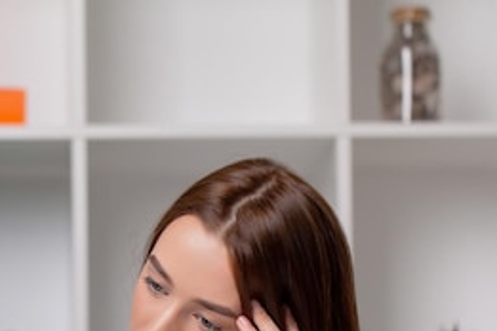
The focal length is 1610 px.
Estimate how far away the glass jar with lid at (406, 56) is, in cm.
288.9
